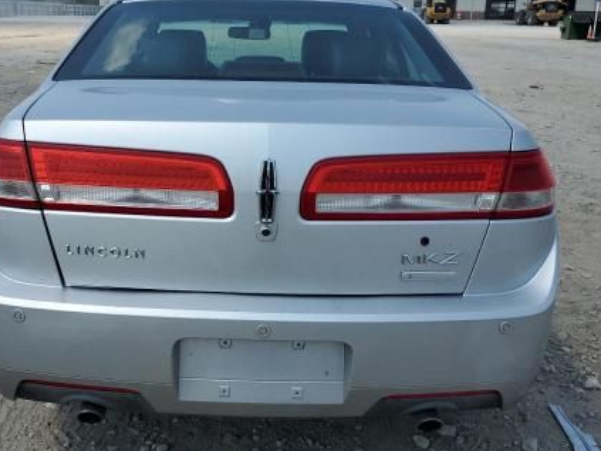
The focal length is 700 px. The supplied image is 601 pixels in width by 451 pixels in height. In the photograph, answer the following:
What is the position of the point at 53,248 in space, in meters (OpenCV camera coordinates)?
(-0.70, 0.06, 1.96)

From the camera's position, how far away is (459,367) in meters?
2.06

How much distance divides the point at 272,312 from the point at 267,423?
917 mm

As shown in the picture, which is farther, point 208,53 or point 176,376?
point 208,53

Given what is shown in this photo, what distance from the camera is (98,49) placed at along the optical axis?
2824 millimetres

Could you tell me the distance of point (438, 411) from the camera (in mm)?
2182

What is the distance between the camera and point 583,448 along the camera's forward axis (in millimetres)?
2671

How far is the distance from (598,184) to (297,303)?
17.4 feet

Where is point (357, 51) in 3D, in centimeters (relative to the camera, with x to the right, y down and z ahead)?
(23, -71, 291)

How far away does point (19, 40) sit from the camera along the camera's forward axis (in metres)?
27.6

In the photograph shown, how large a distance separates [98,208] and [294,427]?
124 centimetres

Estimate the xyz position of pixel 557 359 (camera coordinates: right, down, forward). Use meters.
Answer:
(1.17, 0.61, 3.32)

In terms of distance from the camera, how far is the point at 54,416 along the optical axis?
8.89 feet

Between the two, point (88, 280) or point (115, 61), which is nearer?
point (88, 280)

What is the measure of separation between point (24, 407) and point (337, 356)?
4.78ft

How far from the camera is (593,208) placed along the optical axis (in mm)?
5732

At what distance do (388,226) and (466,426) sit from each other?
1.19 meters

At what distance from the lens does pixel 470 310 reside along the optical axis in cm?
204

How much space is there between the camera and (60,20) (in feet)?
203

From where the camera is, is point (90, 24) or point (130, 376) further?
point (90, 24)

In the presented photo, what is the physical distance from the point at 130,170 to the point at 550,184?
1.24m
